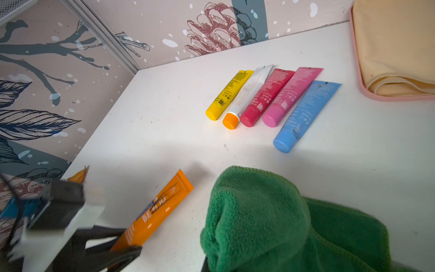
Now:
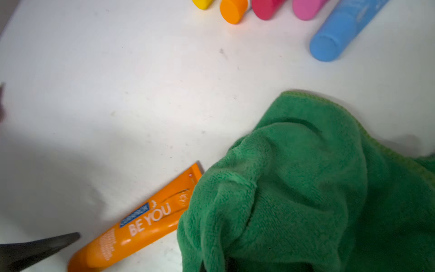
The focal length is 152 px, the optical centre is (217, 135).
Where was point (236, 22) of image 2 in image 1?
[233, 128]
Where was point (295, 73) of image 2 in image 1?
[267, 159]
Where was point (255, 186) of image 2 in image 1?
[234, 231]
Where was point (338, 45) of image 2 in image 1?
[286, 146]
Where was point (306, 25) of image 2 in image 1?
[273, 130]
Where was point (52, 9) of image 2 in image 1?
[126, 116]
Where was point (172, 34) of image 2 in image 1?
[196, 133]
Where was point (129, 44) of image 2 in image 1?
[170, 139]
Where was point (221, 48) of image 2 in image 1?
[224, 143]
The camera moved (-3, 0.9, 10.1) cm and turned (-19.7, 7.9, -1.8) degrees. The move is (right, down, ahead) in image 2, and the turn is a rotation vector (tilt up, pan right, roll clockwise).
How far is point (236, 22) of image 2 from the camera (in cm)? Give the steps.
In image 1: (233, 128)
Lens distortion: small, but non-square pixels can throw off triangulation
Depth ≈ 17.2 cm
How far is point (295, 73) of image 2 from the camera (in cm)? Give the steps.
In image 1: (267, 159)
Lens distortion: small, but non-square pixels can throw off triangulation
Depth ≈ 14.9 cm
